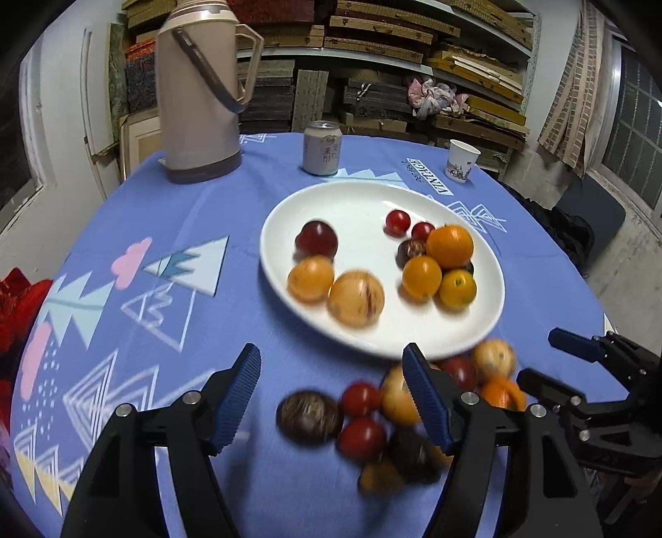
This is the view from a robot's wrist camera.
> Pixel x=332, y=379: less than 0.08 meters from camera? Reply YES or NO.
NO
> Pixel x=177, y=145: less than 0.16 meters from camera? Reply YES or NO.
NO
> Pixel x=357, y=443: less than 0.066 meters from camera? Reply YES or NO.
NO
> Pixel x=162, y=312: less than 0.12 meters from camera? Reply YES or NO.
NO
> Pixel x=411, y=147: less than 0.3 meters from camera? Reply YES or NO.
NO
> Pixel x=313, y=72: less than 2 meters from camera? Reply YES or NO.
YES
